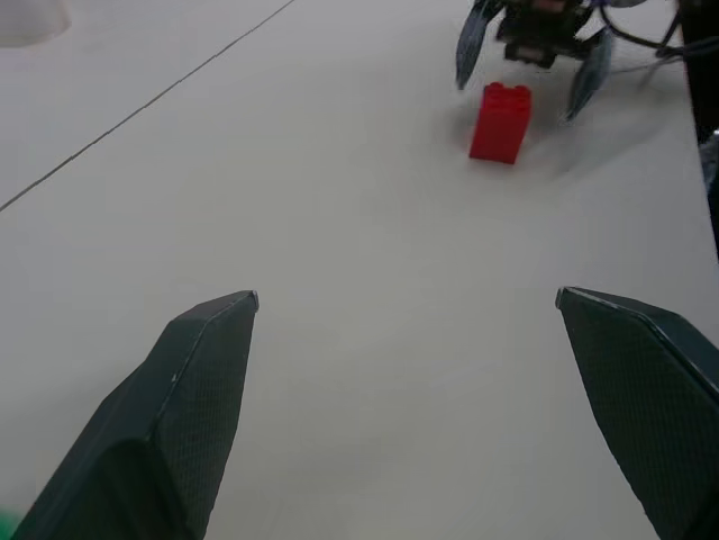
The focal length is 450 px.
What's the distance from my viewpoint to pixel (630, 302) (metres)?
Approx. 0.083 m
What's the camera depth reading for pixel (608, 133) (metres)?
Approx. 0.304 m
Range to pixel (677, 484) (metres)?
Approx. 0.065 m
